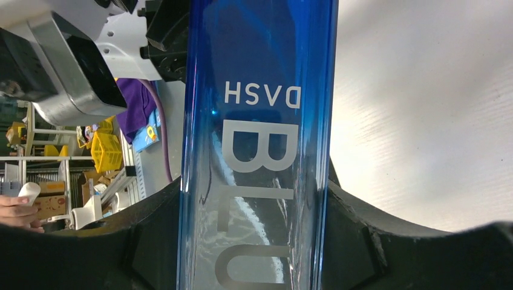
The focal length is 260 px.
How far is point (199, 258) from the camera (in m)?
0.099
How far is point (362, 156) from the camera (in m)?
0.264
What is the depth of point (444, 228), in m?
0.214
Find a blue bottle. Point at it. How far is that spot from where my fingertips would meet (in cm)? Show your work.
Where the fingertips would meet: pixel (252, 175), depth: about 15.0 cm
Blue bottle: pixel (261, 64), depth: about 10.2 cm
Ahead = object depth - fingertip depth = 10.2 - 15.0 = -4.8 cm
Right of the fingertips: about 0.4 cm
Down from the fingertips: about -4.8 cm
Distance = sqrt(ahead^2 + right^2 + down^2) = sqrt((-4.8)^2 + 0.4^2 + (-4.8)^2) = 6.8 cm
